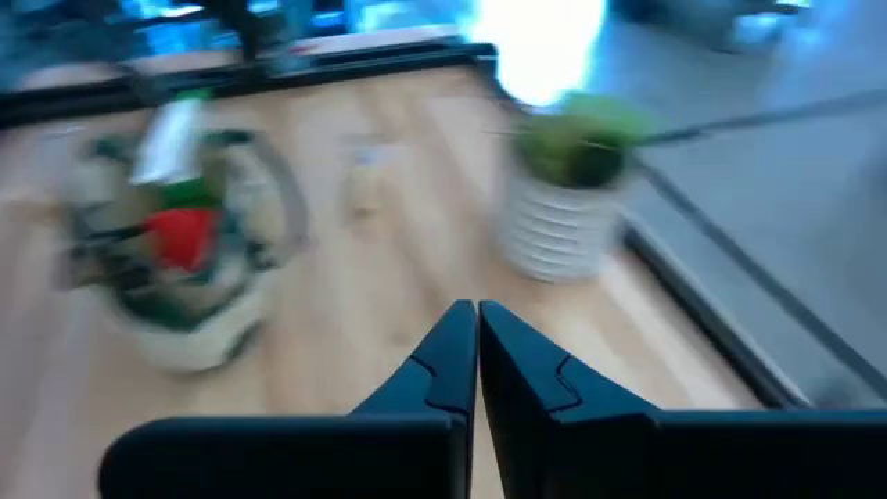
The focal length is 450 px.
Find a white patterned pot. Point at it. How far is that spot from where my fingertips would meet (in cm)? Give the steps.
Where the fingertips would meet: pixel (484, 321), depth ≈ 10.9 cm
White patterned pot: pixel (559, 226), depth ≈ 41.2 cm
Ahead = object depth - fingertip depth = 41.2 - 10.9 = 30.3 cm
Right of the fingertips ≈ 9.7 cm
Down from the fingertips ≈ -3.5 cm
Straight-line distance = sqrt(ahead^2 + right^2 + down^2) = sqrt(30.3^2 + 9.7^2 + (-3.5)^2) = 32.0 cm
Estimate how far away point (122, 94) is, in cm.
67.4
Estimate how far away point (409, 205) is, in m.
0.55
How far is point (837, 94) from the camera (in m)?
2.56
